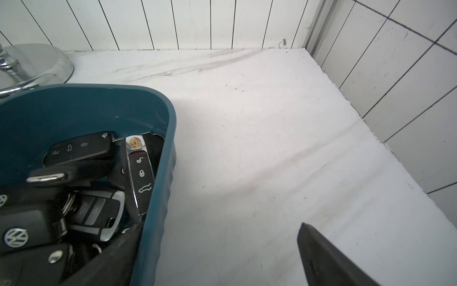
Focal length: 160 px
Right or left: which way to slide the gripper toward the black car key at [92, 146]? Left
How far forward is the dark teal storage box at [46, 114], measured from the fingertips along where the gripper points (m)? Around 0.096 meters
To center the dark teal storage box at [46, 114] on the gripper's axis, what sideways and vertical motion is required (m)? Left by 0.183 meters, then up by 0.038 meters
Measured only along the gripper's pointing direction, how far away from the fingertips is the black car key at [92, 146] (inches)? Around 3.6 inches
